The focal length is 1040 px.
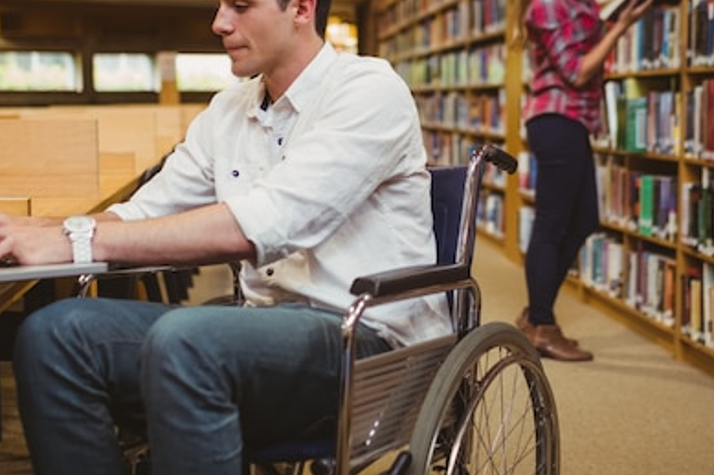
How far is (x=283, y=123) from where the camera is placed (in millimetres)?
1722

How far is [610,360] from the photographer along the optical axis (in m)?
3.74

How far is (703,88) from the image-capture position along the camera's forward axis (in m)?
3.52

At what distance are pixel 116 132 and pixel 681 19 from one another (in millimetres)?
2248

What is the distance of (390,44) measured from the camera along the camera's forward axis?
10782 millimetres

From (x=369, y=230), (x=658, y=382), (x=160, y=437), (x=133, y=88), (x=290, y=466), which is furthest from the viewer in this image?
(x=133, y=88)

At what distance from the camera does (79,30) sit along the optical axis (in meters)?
12.4

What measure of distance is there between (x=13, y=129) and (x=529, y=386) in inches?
53.8

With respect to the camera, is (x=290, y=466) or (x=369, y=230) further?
(x=290, y=466)

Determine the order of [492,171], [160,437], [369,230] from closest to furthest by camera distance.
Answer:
[160,437]
[369,230]
[492,171]

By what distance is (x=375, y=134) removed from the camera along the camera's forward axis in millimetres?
1553

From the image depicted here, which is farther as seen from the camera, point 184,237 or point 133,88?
point 133,88

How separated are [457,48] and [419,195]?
20.9 feet

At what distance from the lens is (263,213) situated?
1465 millimetres

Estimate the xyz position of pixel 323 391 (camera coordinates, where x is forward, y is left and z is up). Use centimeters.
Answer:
(142, 4, -21)

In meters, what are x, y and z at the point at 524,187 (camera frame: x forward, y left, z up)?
(5.94, -0.96, 0.28)

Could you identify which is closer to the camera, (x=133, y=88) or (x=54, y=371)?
(x=54, y=371)

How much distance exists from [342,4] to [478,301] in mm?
10744

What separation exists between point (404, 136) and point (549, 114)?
214cm

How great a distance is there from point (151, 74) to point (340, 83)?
35.7 feet

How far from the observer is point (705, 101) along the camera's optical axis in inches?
138

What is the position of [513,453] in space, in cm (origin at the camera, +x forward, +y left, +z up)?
(269, -40, -56)

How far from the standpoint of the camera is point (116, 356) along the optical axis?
1420 millimetres
